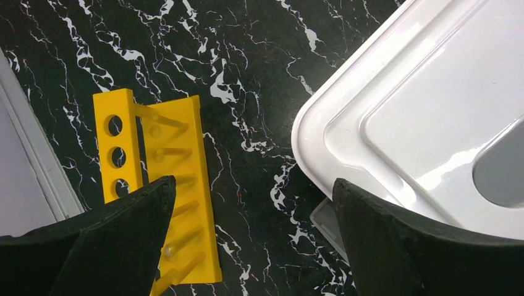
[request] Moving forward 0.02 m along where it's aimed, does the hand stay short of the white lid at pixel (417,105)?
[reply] Yes.
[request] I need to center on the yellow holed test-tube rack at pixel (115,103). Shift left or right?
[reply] Left.
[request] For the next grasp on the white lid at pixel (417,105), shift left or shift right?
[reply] Right.
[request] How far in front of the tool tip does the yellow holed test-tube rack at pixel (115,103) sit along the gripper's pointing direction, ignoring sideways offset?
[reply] About 0.121 m.
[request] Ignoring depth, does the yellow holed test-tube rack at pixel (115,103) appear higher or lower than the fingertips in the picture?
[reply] Higher.
